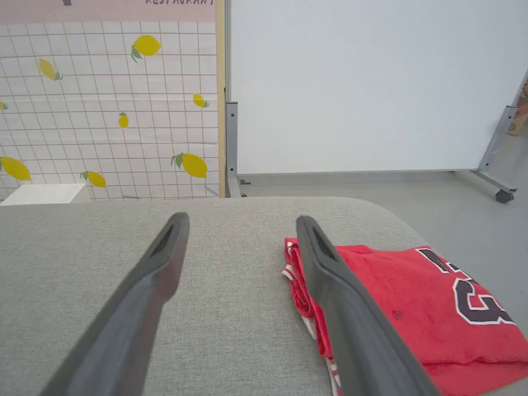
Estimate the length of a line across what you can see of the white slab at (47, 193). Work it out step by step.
Physical span: about 23.5 cm
Opposite edges: (10, 195), (88, 192)
Span in the image = sqrt((88 - 10)^2 + (195 - 192)^2) = 78 px
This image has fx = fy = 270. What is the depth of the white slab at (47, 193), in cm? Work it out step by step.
Distance = focal length * physical span / span in the image = 270 * 23.5 / 78 = 81.3 cm
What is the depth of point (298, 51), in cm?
89.9
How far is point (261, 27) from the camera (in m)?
0.855
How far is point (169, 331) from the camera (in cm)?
23.3
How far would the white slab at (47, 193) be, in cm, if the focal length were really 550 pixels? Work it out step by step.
Distance = focal length * physical span / span in the image = 550 * 23.5 / 78 = 165.7 cm
